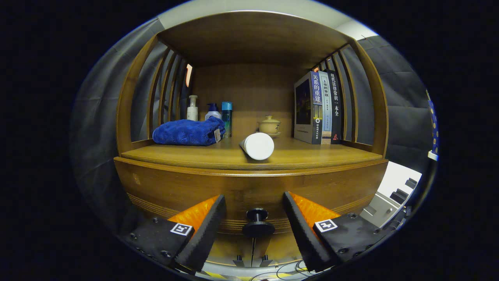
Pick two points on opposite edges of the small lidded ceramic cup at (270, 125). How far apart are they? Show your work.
True size ≈ 7.3 cm
Endpoints: (260, 121), (279, 129)
Size in pixels = √((279 - 260)² + (129 - 121)²) = 21 px
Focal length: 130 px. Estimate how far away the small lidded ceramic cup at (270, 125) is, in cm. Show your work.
Distance from the camera = focal length × true size / size in pixels = 130 × 7.3 / 21 = 45.2 cm
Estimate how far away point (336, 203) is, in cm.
15.6
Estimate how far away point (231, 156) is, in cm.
20.1
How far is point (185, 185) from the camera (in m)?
0.145
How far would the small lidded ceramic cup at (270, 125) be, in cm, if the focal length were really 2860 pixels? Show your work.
Distance from the camera = focal length × true size / size in pixels = 2860 × 7.3 / 21 = 994.2 cm
